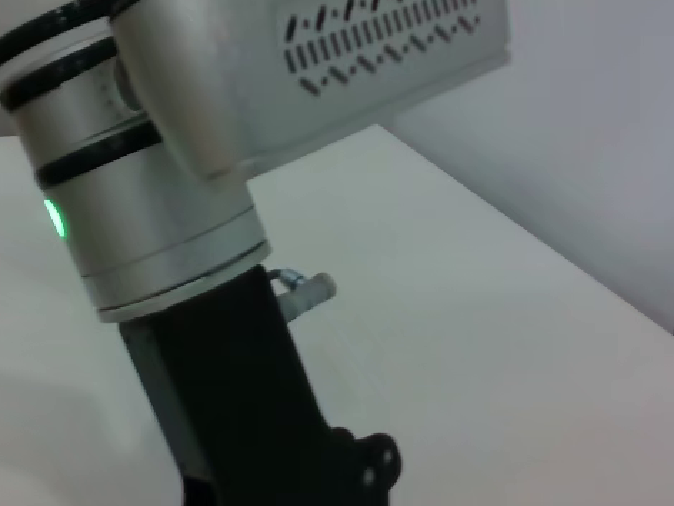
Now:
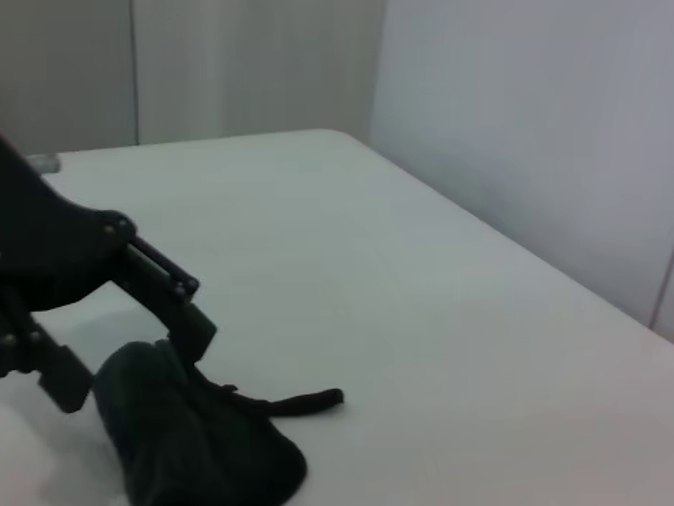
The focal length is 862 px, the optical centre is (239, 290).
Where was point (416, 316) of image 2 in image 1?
[433, 315]
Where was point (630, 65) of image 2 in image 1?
[667, 60]
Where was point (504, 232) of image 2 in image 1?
[528, 227]
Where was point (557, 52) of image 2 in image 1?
[591, 43]
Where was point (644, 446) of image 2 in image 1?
[664, 462]
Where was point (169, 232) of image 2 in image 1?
hidden
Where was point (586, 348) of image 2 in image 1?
[607, 354]
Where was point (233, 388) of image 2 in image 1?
hidden
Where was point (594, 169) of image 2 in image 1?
[625, 167]
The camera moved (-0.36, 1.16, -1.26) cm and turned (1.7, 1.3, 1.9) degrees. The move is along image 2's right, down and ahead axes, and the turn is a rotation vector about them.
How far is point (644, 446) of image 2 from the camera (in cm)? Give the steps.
Same point in image 1: (664, 462)
Lens distortion: small
With the camera's turn undone = (664, 462) rotated by (-1.7, -1.3, -1.9) degrees = (648, 473)
Parallax in y = 473 − 446 = 27 px
Pixels from centre = 473 − 290 = 183 px
Depth = (focal length × move down − pixels from centre × move ahead) / parallax = (862 × 1.16 − 183 × (-1.26)) / 27 = (999.92 − (-230.58)) / 27 = 1230.5 / 27 = 45.6 cm
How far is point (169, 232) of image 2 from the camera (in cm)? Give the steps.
Same point in image 1: hidden, so can't triangulate
Depth ≈ 64.7 cm
